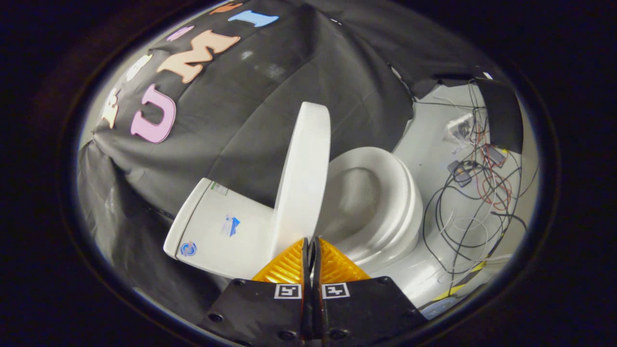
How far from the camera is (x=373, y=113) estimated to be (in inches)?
27.76

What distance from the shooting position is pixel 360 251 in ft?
0.776

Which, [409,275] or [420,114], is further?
[420,114]

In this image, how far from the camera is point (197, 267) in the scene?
25.0 cm

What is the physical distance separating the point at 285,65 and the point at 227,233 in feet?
2.560

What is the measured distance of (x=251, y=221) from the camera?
1.547 feet

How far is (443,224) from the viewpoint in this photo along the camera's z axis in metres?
0.411

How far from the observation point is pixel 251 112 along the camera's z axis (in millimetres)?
574

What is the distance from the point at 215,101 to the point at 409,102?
108.6 cm

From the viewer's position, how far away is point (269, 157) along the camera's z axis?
2.234 feet

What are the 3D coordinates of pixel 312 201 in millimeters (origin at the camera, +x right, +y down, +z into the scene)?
(0, 21, 131)

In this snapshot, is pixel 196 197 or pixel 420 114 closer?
pixel 196 197

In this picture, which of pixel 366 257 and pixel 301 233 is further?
pixel 366 257

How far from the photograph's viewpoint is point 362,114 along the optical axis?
69.9 centimetres

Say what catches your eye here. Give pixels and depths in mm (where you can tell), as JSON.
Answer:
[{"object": "toilet lid", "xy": [303, 183], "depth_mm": 132}, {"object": "open bowl", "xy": [354, 195]}, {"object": "pale floor", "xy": [426, 140], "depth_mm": 657}, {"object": "tank", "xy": [217, 226], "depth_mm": 375}, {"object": "seat ring", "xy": [385, 193]}]

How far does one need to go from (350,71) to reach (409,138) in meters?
0.537

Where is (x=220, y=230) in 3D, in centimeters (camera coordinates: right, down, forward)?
(-26.0, 16.4, 37.4)

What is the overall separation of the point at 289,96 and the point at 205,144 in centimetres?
44.2
